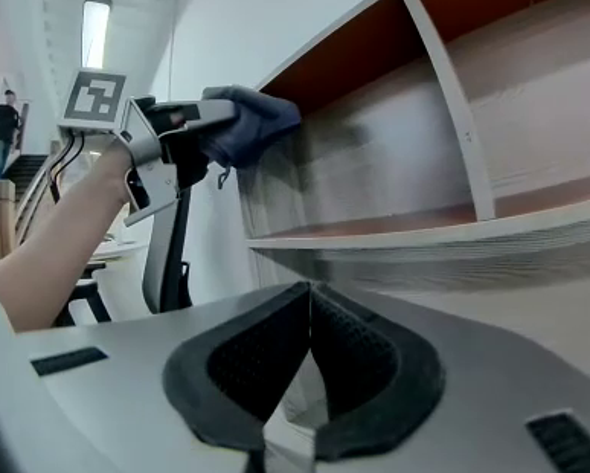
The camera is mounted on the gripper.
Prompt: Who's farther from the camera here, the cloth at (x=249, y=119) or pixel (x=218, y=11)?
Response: pixel (x=218, y=11)

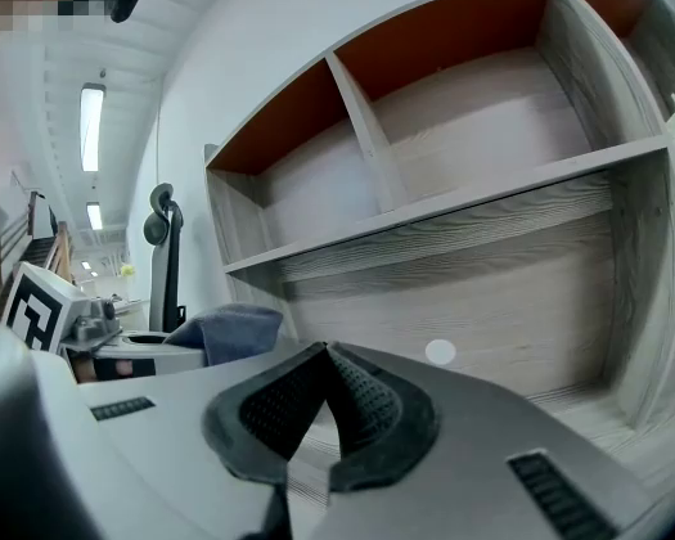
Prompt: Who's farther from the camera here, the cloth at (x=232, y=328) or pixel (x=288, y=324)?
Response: pixel (x=288, y=324)

